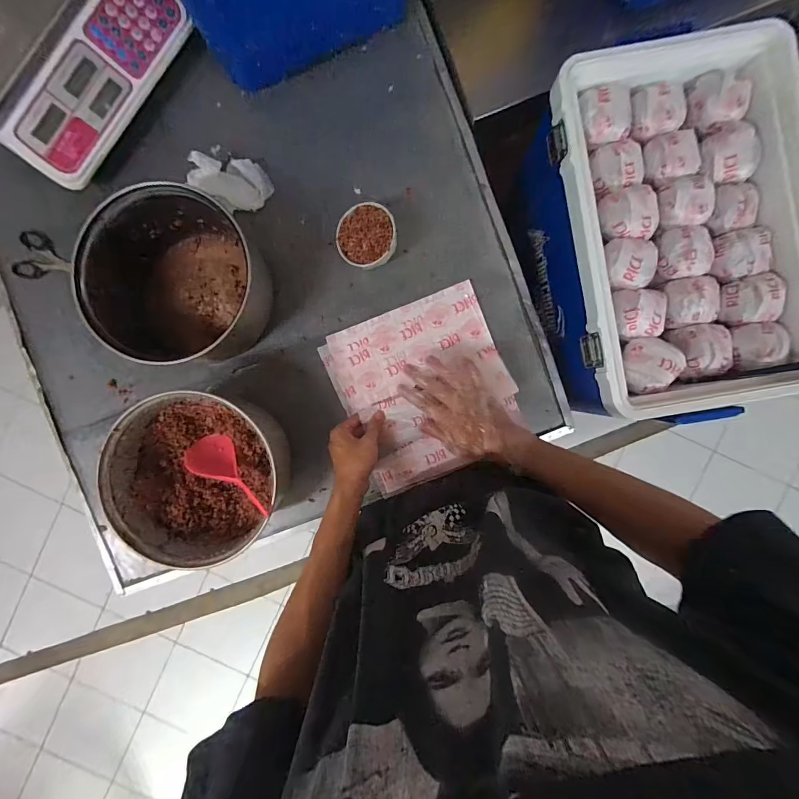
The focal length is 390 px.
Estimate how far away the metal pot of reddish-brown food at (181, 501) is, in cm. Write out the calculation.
Edges: (97, 478), (290, 478)
Real size ≈ 27.9 cm
Size in the image = 290 - 97 = 193 px
Depth = focal length × real size / size in the image = 390 × 27.9 / 193 = 56.4 cm
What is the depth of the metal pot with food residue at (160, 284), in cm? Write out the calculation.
Edges: (70, 272), (269, 274)
Real size ≈ 28.8 cm
Size in the image = √((269 - 70)² + (274 - 272)²) = 199 px
Depth = focal length × real size / size in the image = 390 × 28.8 / 199 = 56.4 cm
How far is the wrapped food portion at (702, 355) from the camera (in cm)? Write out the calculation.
Edges: (664, 338), (732, 338)
Real size ≈ 9.8 cm
Size in the image = 732 - 664 = 68 px
Depth = focal length × real size / size in the image = 390 × 9.8 / 68 = 56.2 cm
